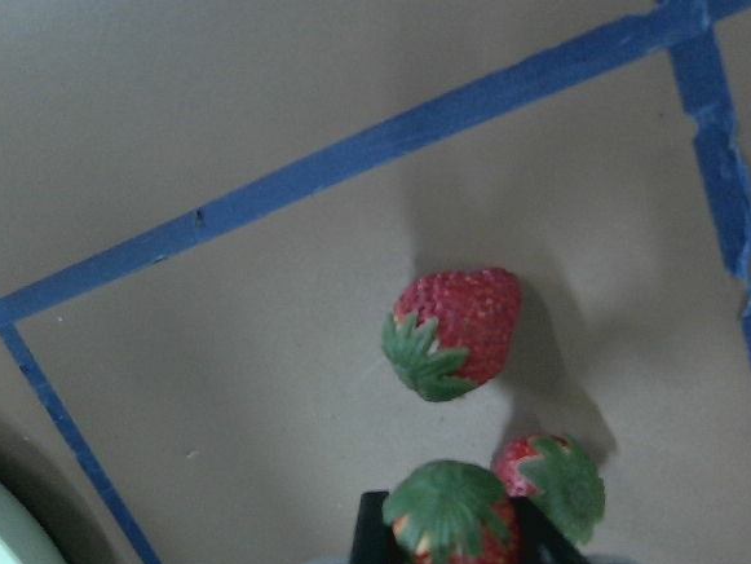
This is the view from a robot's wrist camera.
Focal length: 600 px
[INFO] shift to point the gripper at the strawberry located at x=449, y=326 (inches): left: 0.0 and up: 2.2
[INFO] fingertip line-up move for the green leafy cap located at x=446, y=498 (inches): left: 0.1 and up: 0.7
